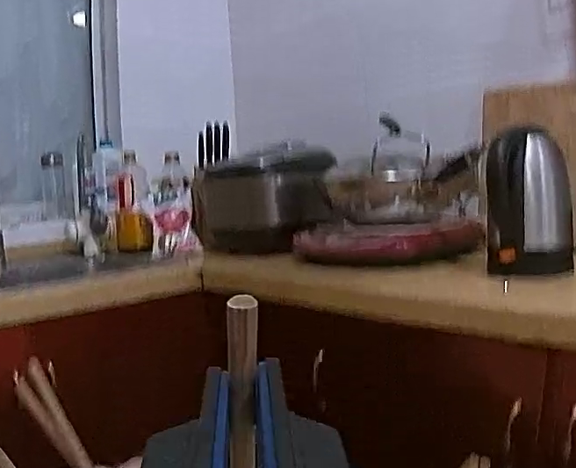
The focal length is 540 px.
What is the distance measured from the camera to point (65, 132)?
1628 millimetres

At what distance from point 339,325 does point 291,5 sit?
1178 millimetres

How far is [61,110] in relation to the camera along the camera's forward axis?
63.71 inches

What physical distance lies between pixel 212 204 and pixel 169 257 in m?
0.164

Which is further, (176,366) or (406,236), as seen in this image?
(176,366)

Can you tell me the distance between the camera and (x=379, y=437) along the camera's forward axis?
0.791 m

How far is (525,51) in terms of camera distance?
110.1 cm

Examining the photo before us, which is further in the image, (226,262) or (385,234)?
(226,262)

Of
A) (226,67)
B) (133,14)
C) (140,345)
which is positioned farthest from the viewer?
(226,67)

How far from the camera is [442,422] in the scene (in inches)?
27.64

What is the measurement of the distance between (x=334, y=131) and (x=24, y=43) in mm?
1043

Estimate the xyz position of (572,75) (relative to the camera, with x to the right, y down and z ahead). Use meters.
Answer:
(0.626, -0.345, 1.028)

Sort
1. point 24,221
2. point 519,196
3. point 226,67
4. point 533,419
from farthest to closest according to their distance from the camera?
point 226,67 → point 24,221 → point 519,196 → point 533,419

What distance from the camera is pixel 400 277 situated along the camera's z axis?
2.825 ft

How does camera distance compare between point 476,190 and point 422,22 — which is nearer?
point 476,190

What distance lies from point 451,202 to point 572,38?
47.6cm

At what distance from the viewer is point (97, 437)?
0.925 m

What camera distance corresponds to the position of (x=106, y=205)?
4.590ft

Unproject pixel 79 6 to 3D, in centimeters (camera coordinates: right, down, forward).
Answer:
(-71.0, -80.1, 166.0)

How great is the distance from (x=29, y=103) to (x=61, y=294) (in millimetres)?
946

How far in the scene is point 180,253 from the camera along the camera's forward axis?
4.296 feet

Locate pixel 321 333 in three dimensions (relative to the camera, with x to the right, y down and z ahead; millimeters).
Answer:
(56, 161, 870)

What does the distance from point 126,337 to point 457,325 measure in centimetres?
61.7
